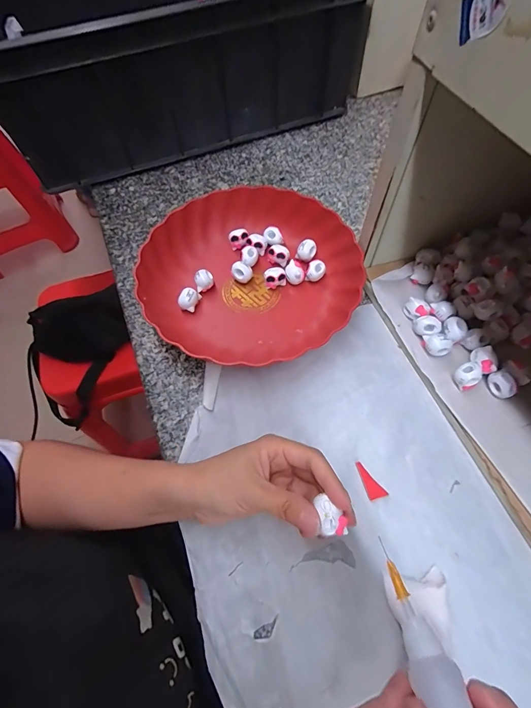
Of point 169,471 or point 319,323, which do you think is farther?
point 319,323

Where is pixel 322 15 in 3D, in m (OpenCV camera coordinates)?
(0.077, -0.455, 0.447)

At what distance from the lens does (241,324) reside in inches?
15.00

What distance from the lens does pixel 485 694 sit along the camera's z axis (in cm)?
14.7

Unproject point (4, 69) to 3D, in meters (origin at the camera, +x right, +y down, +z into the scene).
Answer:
(-0.287, -0.312, 0.364)

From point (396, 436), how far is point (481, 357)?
0.362ft

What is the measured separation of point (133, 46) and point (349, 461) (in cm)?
52.7

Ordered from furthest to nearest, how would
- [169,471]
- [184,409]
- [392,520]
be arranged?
[184,409] → [392,520] → [169,471]

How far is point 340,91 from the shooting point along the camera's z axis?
567 mm

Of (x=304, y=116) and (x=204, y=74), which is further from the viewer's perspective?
(x=304, y=116)

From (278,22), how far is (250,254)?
31.3 cm

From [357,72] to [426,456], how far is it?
0.635 metres

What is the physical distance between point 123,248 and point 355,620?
47.5 centimetres

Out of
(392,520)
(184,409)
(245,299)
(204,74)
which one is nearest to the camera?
(392,520)

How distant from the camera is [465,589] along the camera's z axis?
0.261 m

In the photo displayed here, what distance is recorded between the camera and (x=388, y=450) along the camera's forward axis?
311 millimetres

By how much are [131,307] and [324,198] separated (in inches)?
12.14

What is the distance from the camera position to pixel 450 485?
0.971ft

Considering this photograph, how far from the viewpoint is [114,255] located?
442mm

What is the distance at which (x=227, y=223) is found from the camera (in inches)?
16.86

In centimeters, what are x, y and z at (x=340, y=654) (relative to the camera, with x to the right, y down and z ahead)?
(5.5, 22.2, 24.5)

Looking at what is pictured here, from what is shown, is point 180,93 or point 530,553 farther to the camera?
point 180,93

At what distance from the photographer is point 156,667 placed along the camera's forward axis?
0.800ft
